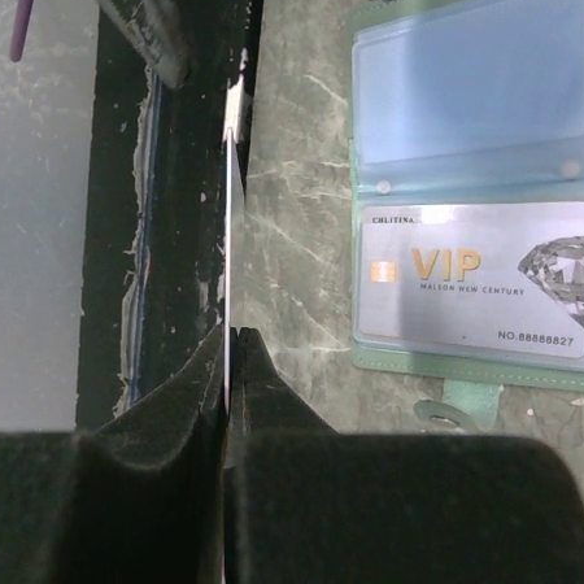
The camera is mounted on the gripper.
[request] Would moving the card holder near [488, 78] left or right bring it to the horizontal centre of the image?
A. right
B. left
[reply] B
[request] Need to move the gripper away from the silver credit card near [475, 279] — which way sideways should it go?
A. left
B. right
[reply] A
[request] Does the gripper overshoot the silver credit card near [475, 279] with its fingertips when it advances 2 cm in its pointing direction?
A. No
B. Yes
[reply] A
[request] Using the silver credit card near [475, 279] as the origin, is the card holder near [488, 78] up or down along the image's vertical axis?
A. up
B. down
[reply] A
